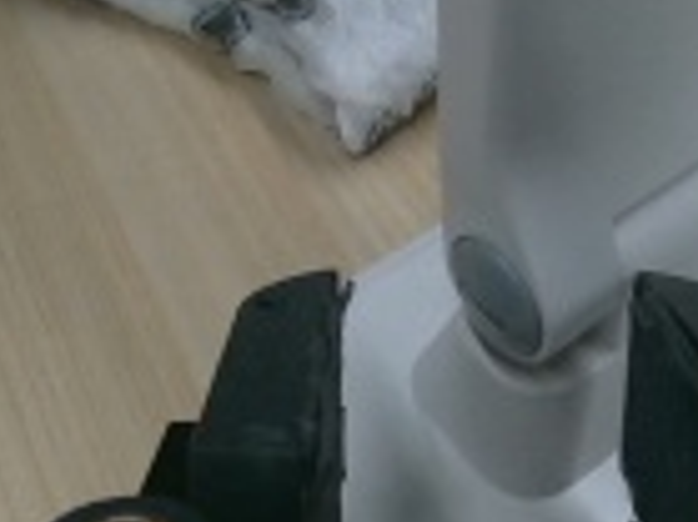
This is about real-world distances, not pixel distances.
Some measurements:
As the crow flies, point x=273, y=248 to point x=128, y=248 is 0.02 m.
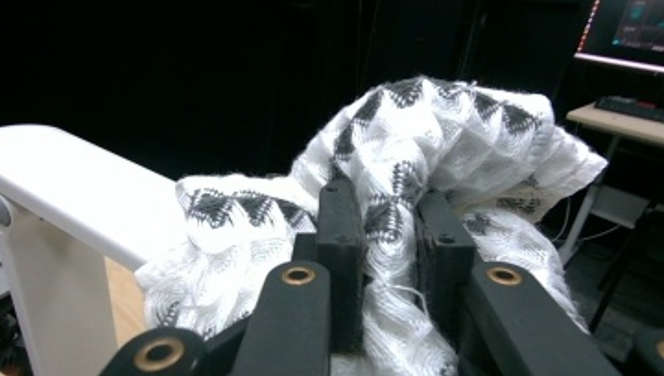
As the crow flies, point x=80, y=118 to point x=530, y=281 is 1.34 m.
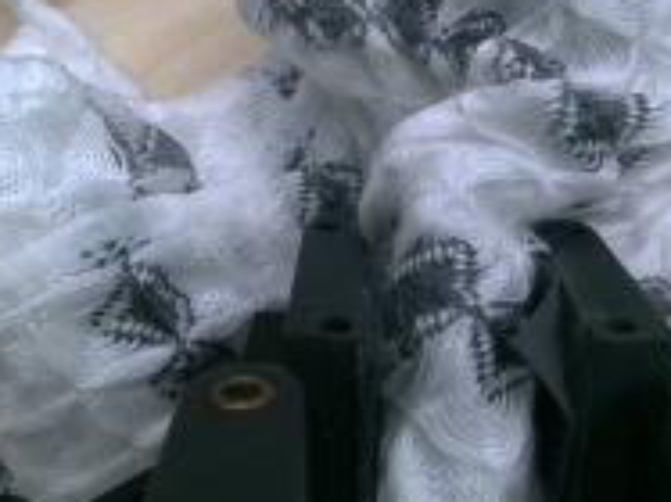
As the crow flies, point x=425, y=482 to point x=540, y=48 is 0.05 m.
